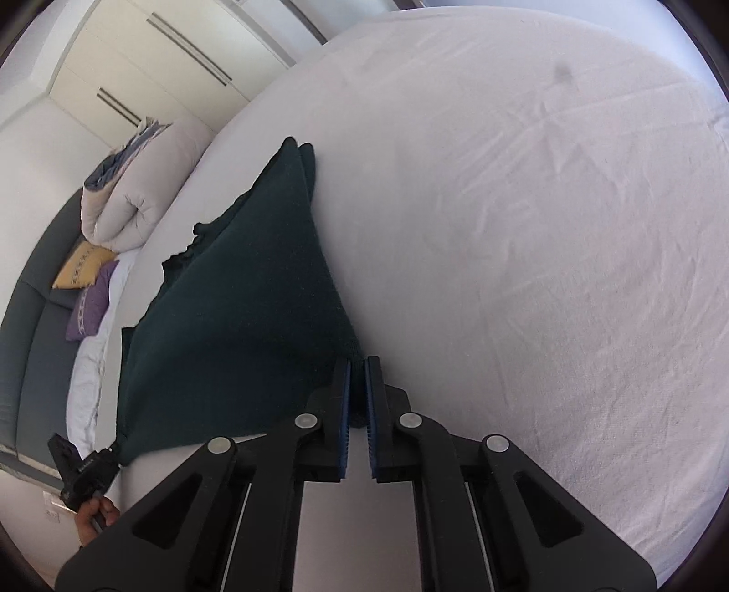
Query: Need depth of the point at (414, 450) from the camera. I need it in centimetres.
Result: About 6.9cm from the camera.
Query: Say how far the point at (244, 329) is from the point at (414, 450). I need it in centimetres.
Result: About 15.1cm apart.
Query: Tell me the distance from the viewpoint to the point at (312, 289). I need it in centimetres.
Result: 18.1cm or so.
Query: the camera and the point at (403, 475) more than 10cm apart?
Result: no
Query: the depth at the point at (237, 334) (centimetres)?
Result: Estimated at 18.7cm.
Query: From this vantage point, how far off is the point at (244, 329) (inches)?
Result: I'd say 7.3in.
